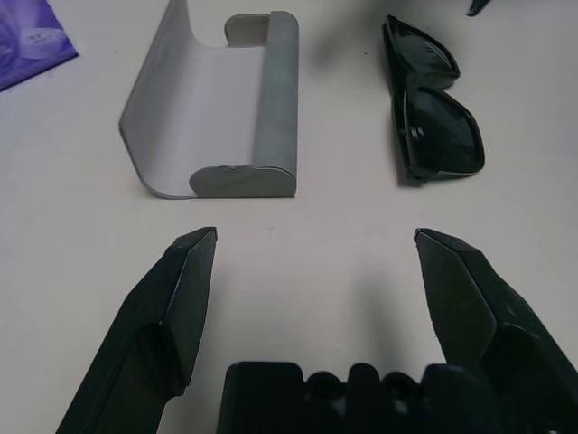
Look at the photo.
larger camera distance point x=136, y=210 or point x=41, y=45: Point x=41, y=45
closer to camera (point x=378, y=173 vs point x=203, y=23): Point x=378, y=173
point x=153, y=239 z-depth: 19 cm
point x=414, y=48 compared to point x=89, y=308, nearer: Point x=89, y=308
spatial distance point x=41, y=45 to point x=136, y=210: 18 cm
